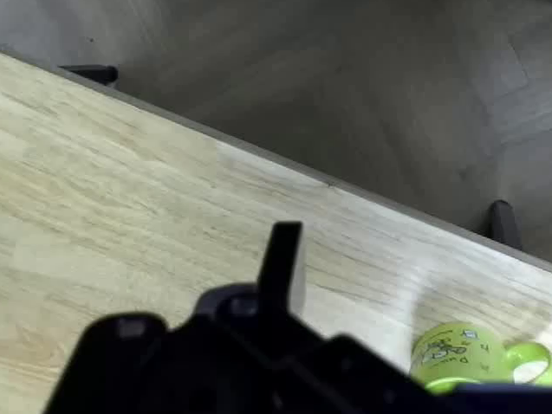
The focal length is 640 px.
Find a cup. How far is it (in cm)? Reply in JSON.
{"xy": [460, 358], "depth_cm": 46.5}
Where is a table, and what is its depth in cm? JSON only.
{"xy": [17, 203], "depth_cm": 57.7}
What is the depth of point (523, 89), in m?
1.17
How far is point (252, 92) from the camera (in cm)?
126.5
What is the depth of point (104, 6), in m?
1.29
